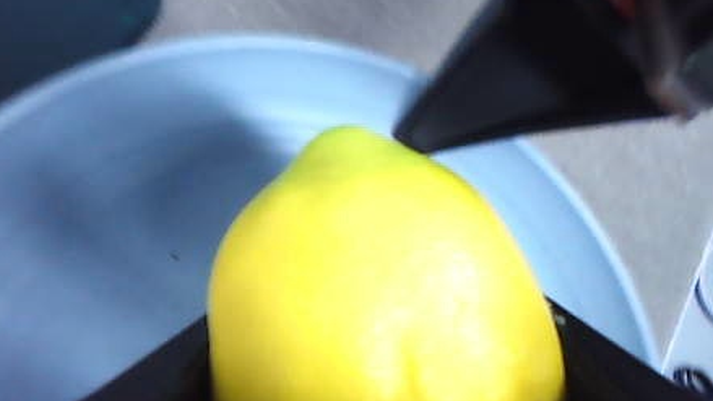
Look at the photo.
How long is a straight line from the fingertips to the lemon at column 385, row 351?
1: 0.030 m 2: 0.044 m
2
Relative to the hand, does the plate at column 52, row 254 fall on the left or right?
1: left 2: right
1
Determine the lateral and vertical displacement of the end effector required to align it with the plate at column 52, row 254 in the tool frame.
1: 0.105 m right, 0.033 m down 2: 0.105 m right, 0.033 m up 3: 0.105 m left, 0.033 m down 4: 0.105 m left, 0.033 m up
3
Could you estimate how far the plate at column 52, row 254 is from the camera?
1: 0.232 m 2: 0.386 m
1
